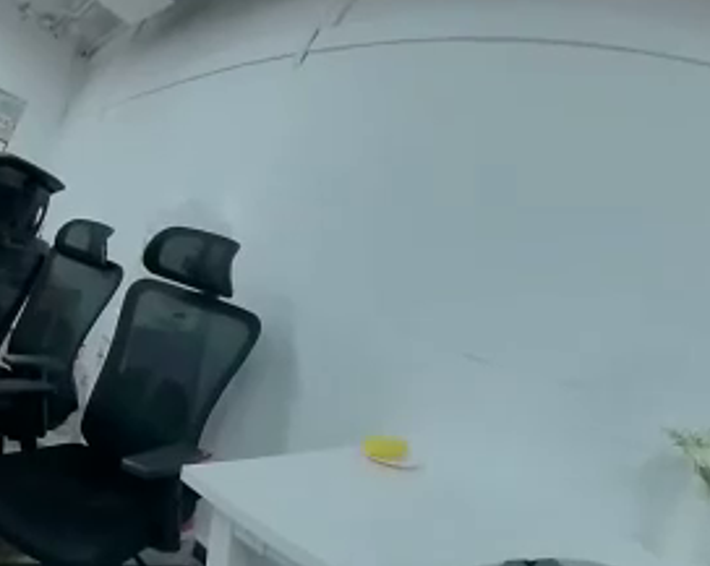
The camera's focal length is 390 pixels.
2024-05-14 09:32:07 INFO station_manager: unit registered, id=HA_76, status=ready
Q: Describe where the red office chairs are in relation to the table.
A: The chairs are black, left of the table.
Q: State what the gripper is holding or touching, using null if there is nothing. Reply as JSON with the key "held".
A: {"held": null}
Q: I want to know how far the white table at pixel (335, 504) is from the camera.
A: 624 millimetres, roughly.
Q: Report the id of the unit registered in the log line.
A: HA_76
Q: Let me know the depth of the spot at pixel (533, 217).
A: Its depth is about 1040 millimetres.
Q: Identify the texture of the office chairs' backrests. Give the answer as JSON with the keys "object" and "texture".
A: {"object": "office chair backrest", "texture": "mesh"}
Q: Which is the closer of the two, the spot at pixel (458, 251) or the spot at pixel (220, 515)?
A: The spot at pixel (220, 515) is nearer.
